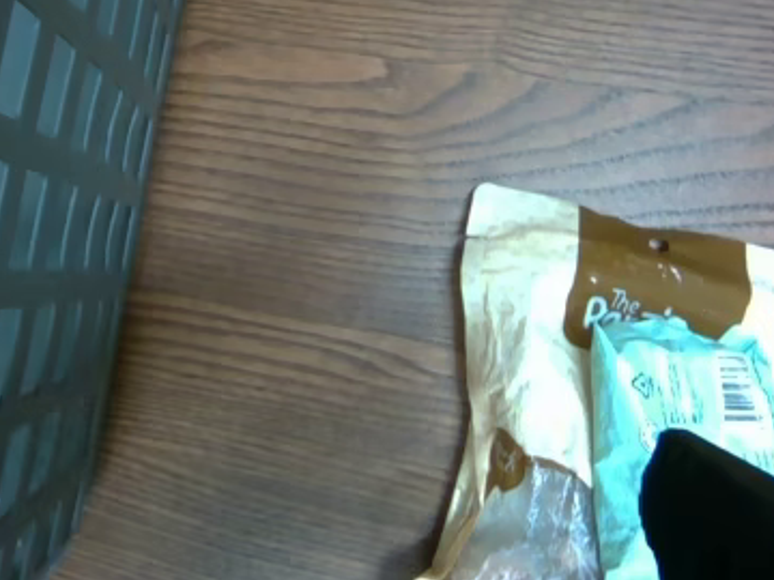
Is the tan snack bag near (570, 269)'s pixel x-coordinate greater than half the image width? yes
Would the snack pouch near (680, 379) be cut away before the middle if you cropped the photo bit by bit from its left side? no
